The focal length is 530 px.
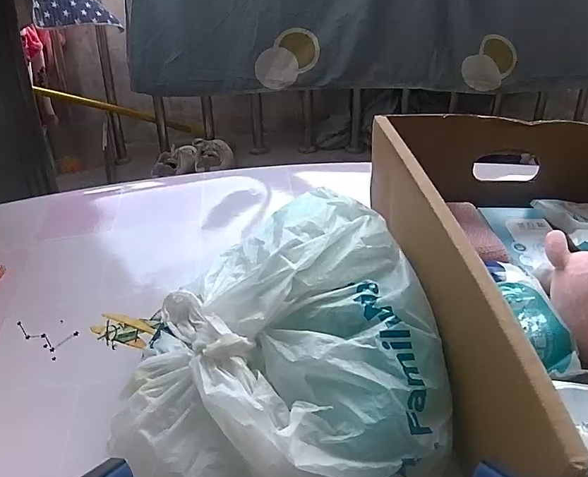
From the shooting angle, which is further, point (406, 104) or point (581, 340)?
point (406, 104)

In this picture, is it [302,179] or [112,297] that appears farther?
[302,179]

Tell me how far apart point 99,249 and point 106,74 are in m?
1.13

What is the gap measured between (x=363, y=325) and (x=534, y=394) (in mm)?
104

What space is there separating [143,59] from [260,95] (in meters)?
0.36

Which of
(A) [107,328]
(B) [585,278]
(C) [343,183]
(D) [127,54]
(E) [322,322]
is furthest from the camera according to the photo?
(D) [127,54]

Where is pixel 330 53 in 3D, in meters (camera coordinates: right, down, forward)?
(0.095, -0.503, 1.361)

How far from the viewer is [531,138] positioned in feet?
1.54

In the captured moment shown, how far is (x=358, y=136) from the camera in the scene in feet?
5.08

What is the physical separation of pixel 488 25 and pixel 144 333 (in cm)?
127.4

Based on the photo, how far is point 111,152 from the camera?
5.079 feet

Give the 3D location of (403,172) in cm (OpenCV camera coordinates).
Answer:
(7.8, -4.9, 37.3)

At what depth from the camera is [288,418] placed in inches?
9.41

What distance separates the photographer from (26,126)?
83.9cm

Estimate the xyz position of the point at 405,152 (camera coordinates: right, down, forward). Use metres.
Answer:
(0.081, -0.065, 0.379)

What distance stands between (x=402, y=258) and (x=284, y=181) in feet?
0.92

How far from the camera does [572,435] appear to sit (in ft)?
0.55

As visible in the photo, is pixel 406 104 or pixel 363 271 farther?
pixel 406 104

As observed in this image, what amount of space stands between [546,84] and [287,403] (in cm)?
144.4

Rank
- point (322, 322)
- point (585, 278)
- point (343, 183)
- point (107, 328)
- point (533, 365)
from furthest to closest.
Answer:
point (343, 183)
point (107, 328)
point (585, 278)
point (322, 322)
point (533, 365)

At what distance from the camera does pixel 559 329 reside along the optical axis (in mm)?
313

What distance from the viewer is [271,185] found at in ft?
1.91

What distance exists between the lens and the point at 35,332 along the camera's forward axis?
0.41 meters
